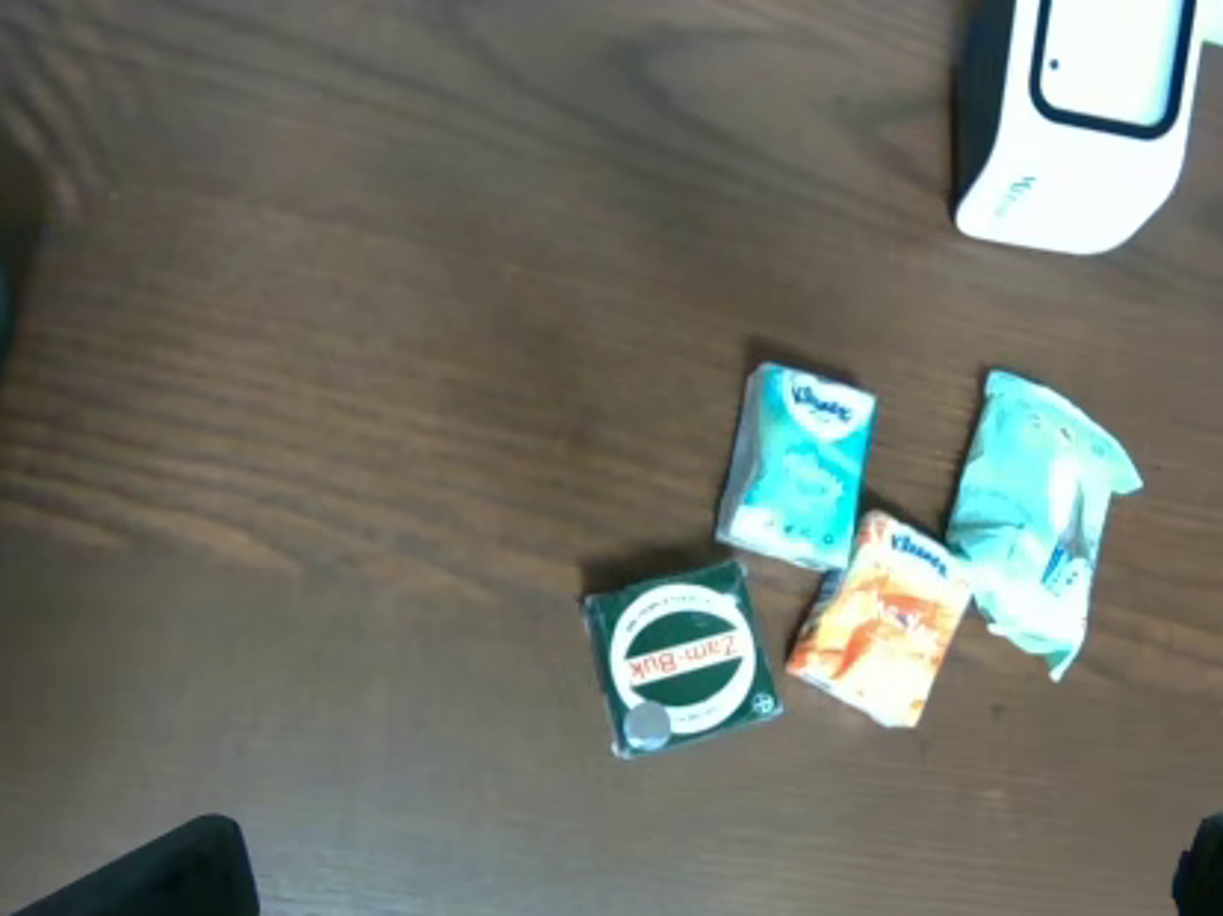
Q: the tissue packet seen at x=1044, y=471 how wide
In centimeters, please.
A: 6.0
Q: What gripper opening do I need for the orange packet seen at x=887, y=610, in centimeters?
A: 5.3
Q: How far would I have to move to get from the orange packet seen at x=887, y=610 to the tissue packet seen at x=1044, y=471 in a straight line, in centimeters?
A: 9.3
